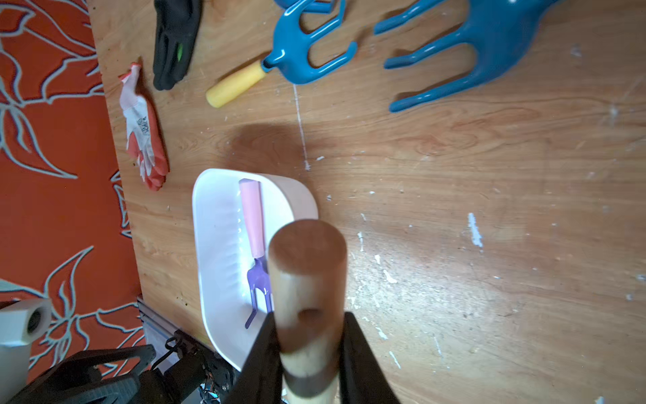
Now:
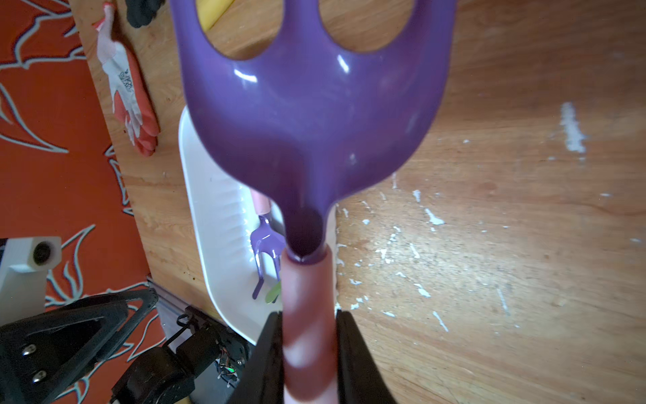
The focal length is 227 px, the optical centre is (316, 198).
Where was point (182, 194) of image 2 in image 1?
[184, 227]
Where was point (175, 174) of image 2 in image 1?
[178, 209]
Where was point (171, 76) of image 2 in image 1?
[185, 130]
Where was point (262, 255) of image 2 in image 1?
[256, 290]
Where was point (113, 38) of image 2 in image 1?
[137, 92]
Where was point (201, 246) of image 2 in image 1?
[201, 282]
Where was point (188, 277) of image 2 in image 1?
[180, 302]
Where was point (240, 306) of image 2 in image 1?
[231, 335]
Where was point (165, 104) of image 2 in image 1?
[176, 150]
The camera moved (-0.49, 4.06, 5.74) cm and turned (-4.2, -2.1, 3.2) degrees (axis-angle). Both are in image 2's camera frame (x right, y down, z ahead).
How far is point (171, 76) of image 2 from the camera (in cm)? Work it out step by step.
In image 1: (185, 130)
Lens distortion: small, but non-square pixels can throw off triangulation
Depth by eye: about 32.8 cm
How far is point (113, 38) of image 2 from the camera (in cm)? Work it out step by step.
In image 1: (137, 92)
Lens distortion: small, but non-square pixels can throw off triangulation
Depth by eye: about 35.9 cm
